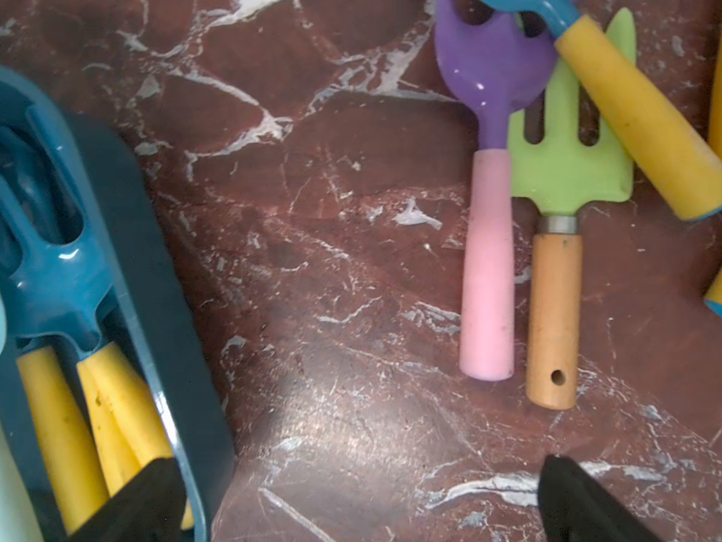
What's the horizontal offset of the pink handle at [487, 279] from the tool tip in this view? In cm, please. right 6.1 centimetres
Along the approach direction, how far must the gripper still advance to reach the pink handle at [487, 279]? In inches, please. 4.2 inches
